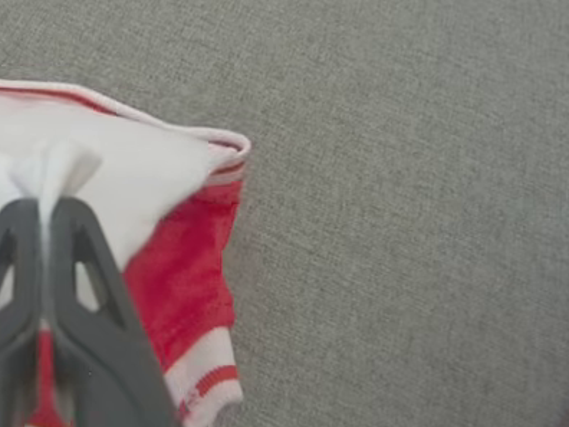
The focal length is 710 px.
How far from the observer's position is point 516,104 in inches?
10.27

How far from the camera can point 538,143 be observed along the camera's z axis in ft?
0.836

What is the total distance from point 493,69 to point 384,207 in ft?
0.255

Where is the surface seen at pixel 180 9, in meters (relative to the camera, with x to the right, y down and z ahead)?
(-0.033, -0.068, 0.232)

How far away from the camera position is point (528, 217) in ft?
0.777

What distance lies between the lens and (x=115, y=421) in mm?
68

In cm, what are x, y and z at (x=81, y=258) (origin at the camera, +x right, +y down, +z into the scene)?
(-2.6, 0.6, 8.9)

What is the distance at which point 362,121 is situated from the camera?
234 millimetres

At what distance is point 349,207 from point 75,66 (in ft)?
0.297

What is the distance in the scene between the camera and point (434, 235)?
0.222 m

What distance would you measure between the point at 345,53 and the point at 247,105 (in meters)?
0.044

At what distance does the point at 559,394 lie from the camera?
0.212 metres

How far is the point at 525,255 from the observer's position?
9.05 inches

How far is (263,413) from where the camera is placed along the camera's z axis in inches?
7.14

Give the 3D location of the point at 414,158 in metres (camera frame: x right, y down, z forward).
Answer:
(0.037, -0.017, 0.233)

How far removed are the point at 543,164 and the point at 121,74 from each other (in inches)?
5.28

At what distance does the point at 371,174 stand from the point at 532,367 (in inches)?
2.52

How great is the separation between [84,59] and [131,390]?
0.159 m
